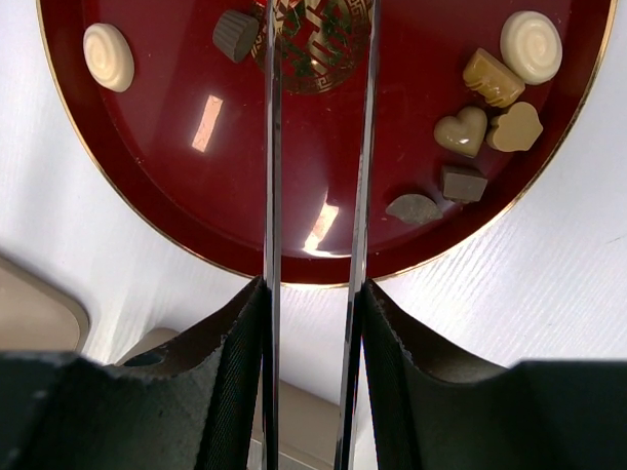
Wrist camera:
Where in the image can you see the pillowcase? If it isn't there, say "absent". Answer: absent
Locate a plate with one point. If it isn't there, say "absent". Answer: column 197, row 194
